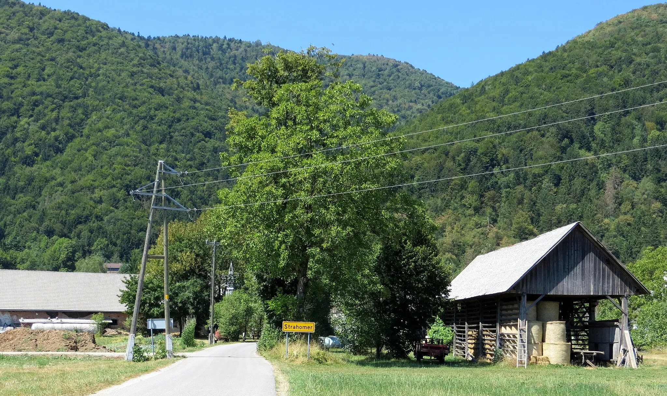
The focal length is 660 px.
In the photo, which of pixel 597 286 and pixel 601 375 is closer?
pixel 601 375

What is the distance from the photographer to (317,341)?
126ft

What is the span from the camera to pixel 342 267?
33594 millimetres

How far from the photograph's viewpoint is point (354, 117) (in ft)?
119

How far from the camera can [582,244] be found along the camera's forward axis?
34625mm

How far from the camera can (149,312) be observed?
68.0 m

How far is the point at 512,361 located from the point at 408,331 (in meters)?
6.52

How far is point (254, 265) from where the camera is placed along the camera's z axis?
3553cm

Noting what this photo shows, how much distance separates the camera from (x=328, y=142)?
114ft

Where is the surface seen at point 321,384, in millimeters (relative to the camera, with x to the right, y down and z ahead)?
(-341, 5509, 19516)

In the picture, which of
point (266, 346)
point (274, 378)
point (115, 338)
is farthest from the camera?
point (115, 338)

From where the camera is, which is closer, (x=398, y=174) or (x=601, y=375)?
(x=601, y=375)

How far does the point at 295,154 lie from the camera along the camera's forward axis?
34.2 meters

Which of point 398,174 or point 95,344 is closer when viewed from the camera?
point 398,174

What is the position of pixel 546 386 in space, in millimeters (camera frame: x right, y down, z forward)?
(6976, 6169, 21703)

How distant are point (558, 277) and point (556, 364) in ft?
14.4

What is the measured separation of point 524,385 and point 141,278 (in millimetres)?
20310

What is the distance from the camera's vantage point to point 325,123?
3541 centimetres

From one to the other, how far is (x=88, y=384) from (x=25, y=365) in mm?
11997

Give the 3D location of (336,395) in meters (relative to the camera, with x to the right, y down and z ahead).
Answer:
(0.08, 5.05, 16.88)

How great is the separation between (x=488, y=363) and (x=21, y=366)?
2323 cm

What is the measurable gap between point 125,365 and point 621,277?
25196mm

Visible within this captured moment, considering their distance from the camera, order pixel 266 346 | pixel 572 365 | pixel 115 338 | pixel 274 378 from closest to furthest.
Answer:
pixel 274 378, pixel 572 365, pixel 266 346, pixel 115 338
